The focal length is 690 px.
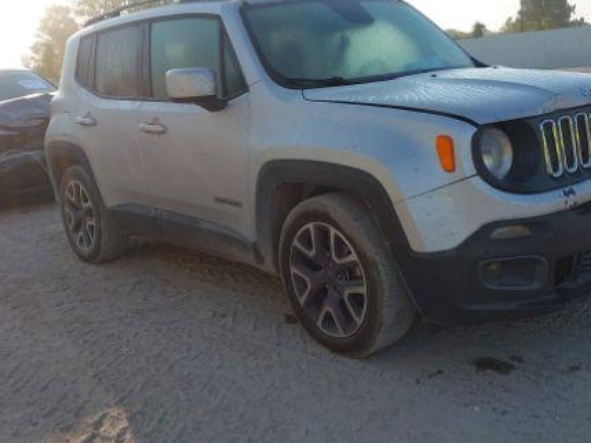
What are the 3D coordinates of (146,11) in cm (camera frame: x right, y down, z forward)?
(-100, -142, 469)

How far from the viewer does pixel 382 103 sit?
10.2 ft

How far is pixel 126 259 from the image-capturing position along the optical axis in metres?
5.70

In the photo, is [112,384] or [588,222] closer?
[588,222]

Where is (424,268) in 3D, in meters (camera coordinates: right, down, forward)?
(0.56, 0.21, 2.97)

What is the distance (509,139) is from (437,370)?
3.80 ft

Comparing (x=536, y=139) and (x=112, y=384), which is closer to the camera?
(x=536, y=139)

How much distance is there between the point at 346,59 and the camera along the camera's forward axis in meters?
3.84

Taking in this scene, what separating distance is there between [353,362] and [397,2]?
2552 mm

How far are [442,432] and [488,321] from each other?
1.68ft

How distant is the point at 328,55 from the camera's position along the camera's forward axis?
12.6ft

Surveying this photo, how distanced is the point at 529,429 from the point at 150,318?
2.46 meters

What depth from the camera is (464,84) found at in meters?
3.33

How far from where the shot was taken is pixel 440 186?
288 centimetres

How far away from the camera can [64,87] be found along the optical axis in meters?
5.62

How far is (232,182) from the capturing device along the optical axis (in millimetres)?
3873

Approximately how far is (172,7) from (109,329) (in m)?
2.07

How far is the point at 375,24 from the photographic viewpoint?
4219 mm

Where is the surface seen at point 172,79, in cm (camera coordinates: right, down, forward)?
(-64, -75, 364)

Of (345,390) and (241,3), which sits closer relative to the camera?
(345,390)

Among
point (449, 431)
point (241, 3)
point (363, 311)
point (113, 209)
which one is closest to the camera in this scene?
point (449, 431)

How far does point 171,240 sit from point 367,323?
1.78m

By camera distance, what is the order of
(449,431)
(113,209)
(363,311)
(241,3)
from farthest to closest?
(113,209) → (241,3) → (363,311) → (449,431)
